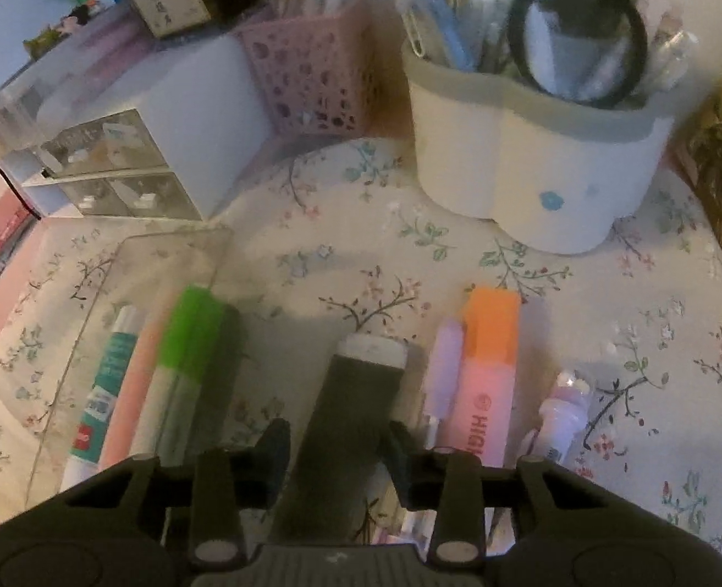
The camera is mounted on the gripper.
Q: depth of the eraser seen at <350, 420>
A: 16.5 cm
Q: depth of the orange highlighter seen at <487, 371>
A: 15.8 cm
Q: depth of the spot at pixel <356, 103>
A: 25.6 cm
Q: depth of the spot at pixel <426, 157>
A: 20.6 cm
